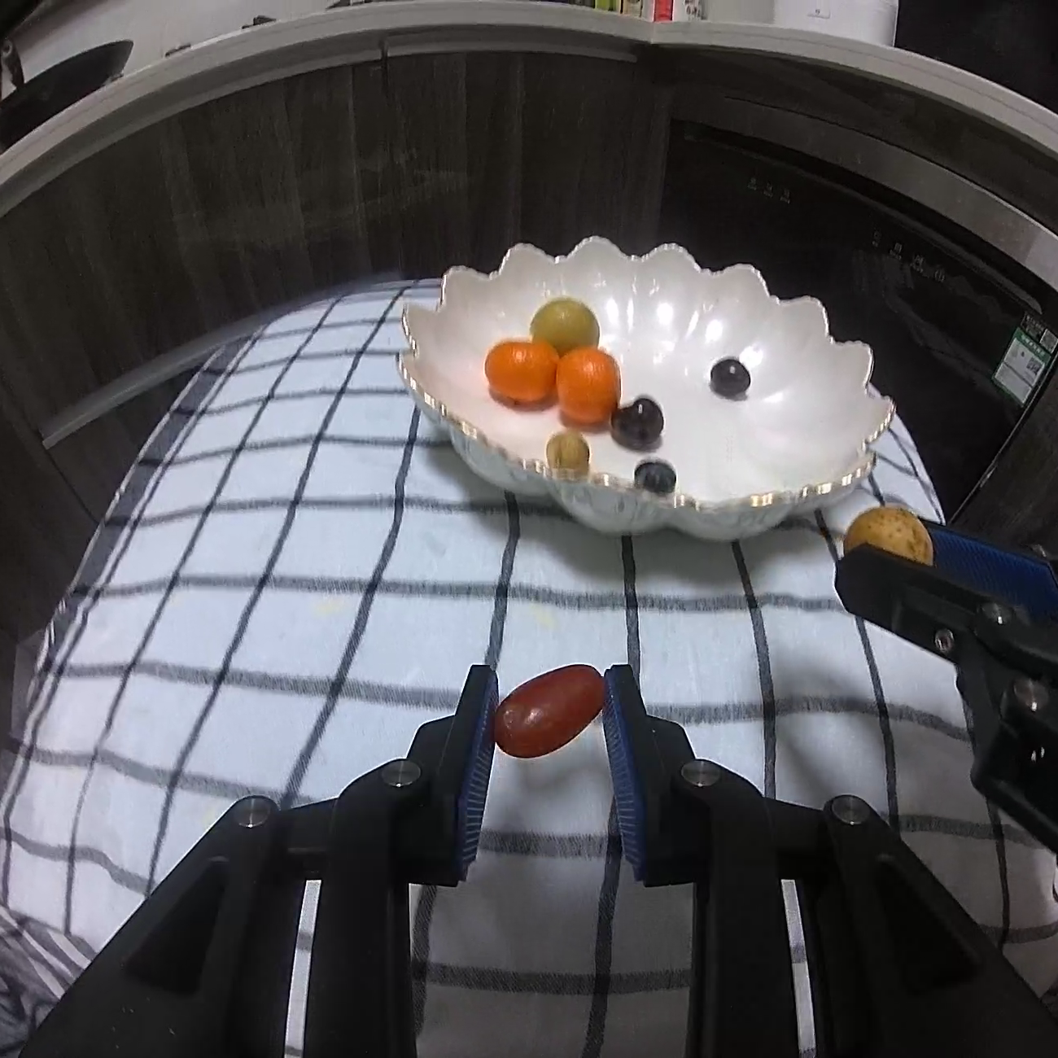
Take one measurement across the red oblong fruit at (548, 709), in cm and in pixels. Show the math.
Actual size ≈ 1.7 cm
Edges: (533, 678), (566, 744)
Size in the image = √((566 - 533)² + (744 - 678)²) = 74 px
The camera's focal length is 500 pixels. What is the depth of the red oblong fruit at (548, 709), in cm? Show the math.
Depth = focal length · actual size / size in the image = 500 · 1.7 / 74 = 11.5 cm
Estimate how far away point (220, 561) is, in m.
0.228
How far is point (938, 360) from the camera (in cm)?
37.8
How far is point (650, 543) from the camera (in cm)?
24.8
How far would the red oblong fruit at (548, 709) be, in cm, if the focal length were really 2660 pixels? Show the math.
Depth = focal length · actual size / size in the image = 2660 · 1.7 / 74 = 61.1 cm
